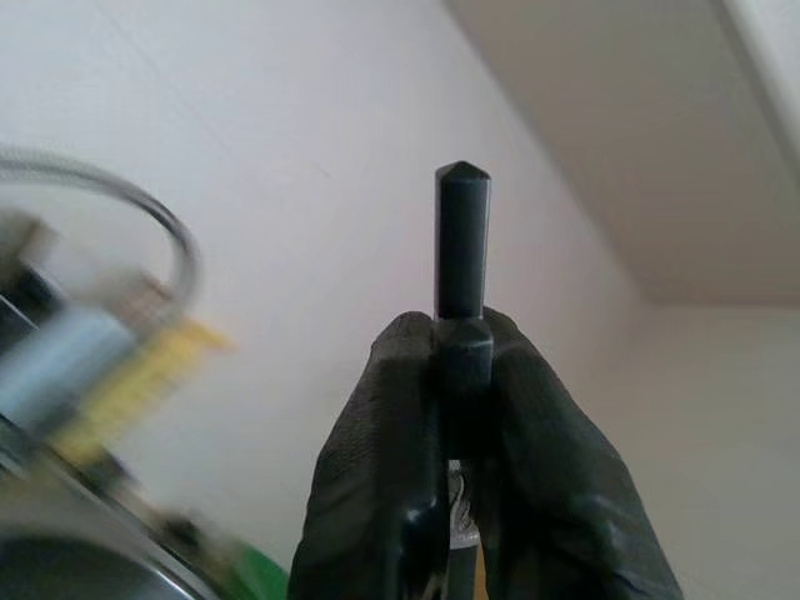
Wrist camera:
From the image, estimate how long the black utensil handle really is. Report lengths in inches. Number only.
0.9
